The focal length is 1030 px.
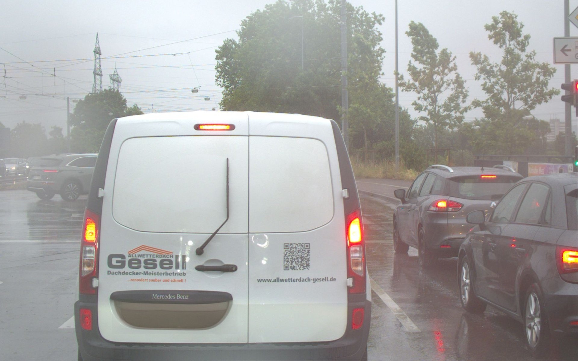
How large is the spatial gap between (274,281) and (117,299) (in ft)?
2.90

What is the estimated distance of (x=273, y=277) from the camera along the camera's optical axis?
18.9 feet

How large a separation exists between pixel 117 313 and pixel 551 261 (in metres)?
3.30

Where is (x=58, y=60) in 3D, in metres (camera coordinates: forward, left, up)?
(5.69, 1.26, 0.64)

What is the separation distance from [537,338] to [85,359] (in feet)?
10.6

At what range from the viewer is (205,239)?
5.76 m

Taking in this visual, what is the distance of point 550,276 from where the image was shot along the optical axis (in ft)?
24.5

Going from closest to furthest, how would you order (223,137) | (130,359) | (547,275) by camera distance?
(130,359) → (223,137) → (547,275)

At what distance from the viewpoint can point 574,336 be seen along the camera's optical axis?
23.9 ft

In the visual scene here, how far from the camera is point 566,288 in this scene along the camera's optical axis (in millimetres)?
7346

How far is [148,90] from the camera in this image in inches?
228

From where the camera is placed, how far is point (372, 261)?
5839mm

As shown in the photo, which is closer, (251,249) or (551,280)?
(251,249)

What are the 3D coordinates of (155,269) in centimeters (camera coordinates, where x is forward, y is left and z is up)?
(578, 74, -52)

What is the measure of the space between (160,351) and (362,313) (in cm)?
116

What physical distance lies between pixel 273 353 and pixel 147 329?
72 cm

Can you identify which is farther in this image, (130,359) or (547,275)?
(547,275)

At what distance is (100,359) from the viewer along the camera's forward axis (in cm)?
572

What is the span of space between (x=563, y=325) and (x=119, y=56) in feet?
12.2

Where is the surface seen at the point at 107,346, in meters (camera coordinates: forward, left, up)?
(5.71, 1.00, -0.93)

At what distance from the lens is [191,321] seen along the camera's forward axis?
5.72m

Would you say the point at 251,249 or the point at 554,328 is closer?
the point at 251,249

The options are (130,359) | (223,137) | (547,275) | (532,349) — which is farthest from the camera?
(532,349)
